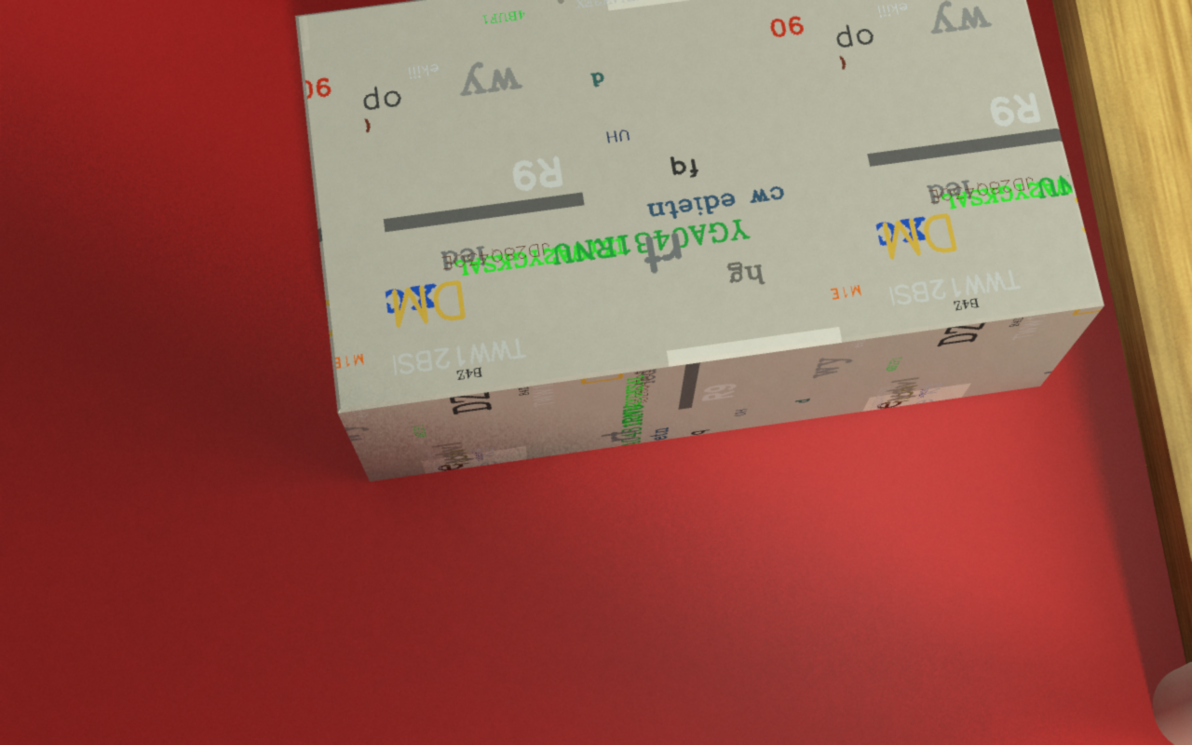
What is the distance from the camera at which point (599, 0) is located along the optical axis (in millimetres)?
408

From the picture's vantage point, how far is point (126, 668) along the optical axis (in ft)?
1.372

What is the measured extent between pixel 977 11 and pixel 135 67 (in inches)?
8.68

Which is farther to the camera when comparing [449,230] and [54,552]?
[54,552]

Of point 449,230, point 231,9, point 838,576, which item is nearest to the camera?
point 449,230

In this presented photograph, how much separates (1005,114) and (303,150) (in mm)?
181

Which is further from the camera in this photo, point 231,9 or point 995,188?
point 231,9

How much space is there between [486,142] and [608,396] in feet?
0.209

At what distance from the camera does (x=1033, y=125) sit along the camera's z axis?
399 mm

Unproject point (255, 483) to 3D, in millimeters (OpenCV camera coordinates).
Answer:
(-84, 27, 433)

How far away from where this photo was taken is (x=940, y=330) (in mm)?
385

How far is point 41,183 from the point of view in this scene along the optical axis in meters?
0.458

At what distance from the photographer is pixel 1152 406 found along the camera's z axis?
1.400ft

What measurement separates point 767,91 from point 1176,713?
0.170 m

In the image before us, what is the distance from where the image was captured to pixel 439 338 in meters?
0.382

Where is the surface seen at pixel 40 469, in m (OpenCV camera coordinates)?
(-0.137, 0.024, 0.434)

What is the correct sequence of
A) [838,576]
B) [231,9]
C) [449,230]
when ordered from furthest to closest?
[231,9] → [838,576] → [449,230]

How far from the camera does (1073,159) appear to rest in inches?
18.15

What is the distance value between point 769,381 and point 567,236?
0.190 ft

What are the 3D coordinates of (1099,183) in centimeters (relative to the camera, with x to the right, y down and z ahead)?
(13.0, -4.9, 45.1)

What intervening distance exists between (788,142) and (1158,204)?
106mm

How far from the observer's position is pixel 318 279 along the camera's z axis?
1.475 ft

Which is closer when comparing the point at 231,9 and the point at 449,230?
the point at 449,230
